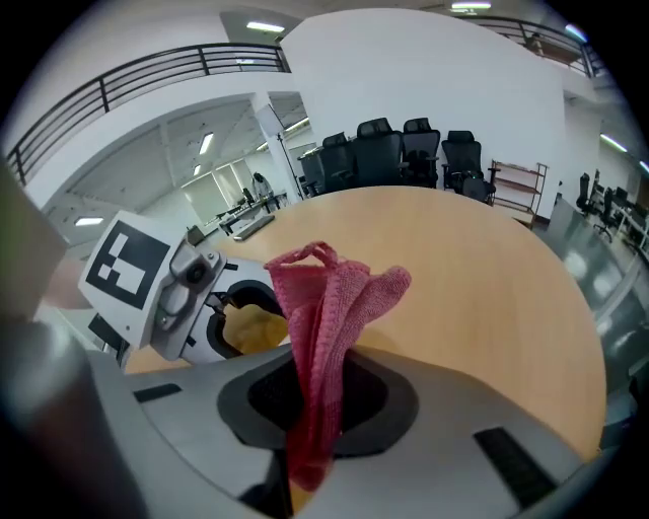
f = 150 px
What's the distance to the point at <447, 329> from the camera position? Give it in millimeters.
~125 mm
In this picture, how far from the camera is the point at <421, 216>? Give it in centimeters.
~30.4 cm
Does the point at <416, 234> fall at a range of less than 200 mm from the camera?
nope
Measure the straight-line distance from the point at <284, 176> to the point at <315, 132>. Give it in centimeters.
~119.9 cm
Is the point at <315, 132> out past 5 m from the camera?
nope
